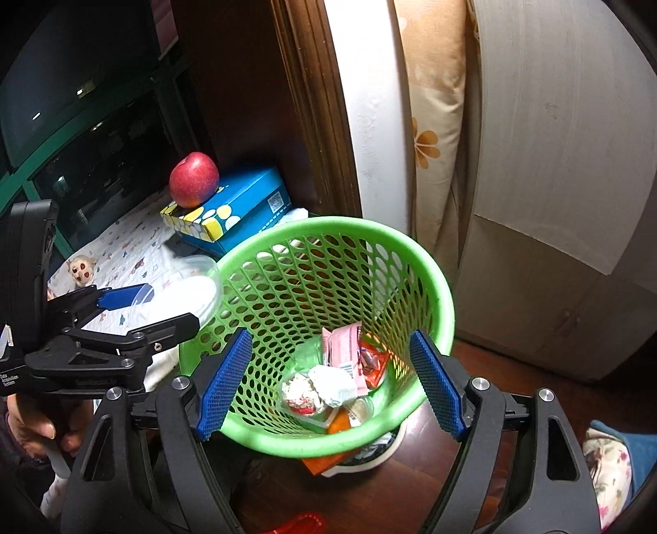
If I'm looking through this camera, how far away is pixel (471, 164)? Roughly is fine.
59 cm.
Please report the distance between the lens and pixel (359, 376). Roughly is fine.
34 cm.
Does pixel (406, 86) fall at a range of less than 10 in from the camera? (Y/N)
N.
